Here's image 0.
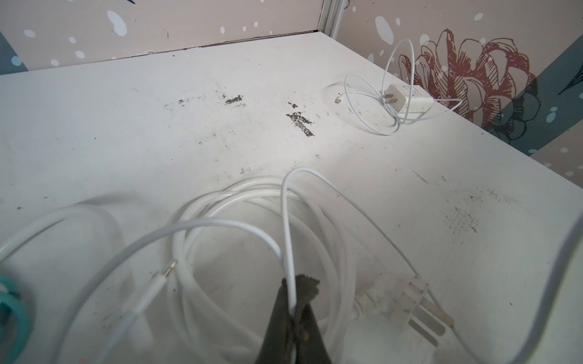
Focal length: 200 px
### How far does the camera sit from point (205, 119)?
23.7 centimetres

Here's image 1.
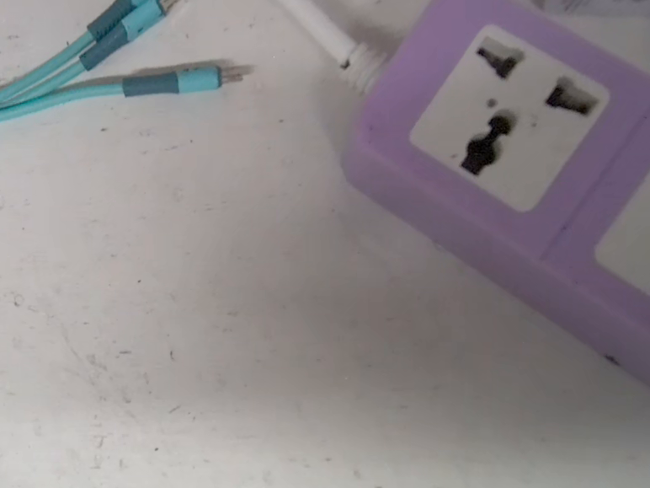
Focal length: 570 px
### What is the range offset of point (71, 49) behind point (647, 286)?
2.8 centimetres

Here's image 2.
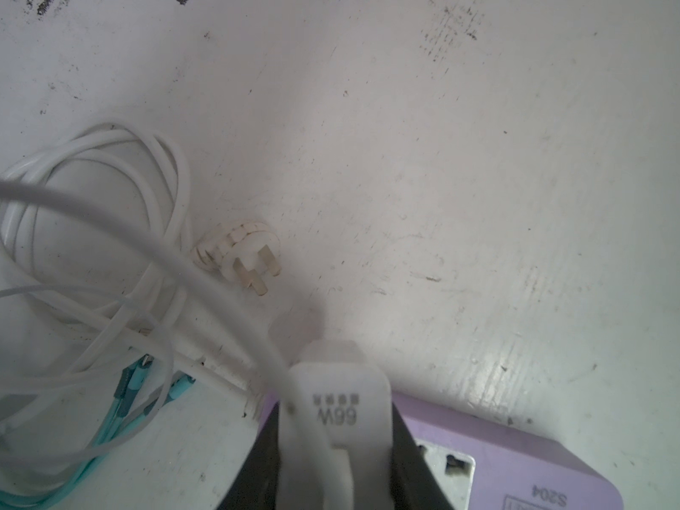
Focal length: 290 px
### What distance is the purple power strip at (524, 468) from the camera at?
12.3 centimetres

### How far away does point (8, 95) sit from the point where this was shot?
20.0 centimetres

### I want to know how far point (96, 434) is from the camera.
16.8 centimetres

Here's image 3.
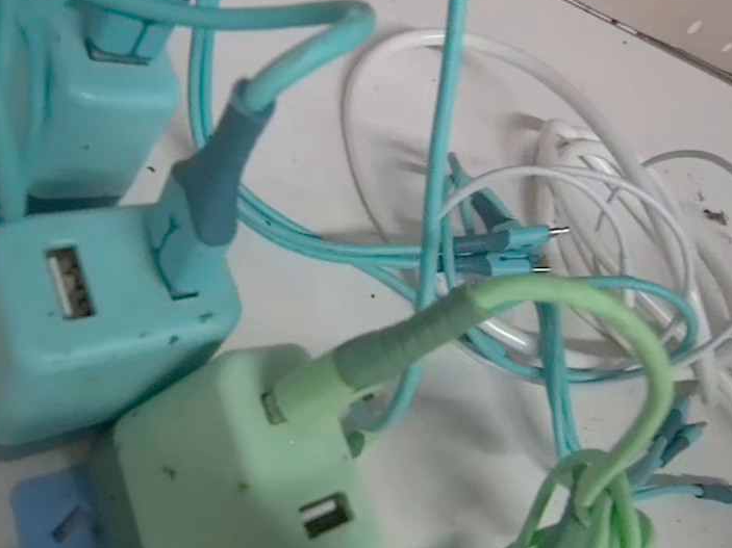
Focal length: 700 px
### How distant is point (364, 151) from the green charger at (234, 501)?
18.9 centimetres

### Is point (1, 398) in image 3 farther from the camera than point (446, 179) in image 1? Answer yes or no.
no

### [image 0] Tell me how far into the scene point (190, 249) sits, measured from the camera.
14.8 centimetres

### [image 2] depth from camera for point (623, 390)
15.5 centimetres

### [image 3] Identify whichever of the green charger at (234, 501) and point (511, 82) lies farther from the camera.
point (511, 82)

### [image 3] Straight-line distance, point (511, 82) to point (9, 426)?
32.0 centimetres

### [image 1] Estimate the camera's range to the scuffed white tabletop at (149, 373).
17.4 centimetres

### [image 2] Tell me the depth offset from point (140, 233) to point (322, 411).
-10.9 centimetres

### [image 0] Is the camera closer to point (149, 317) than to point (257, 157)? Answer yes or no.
yes

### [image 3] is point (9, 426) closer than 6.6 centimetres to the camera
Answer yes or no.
no

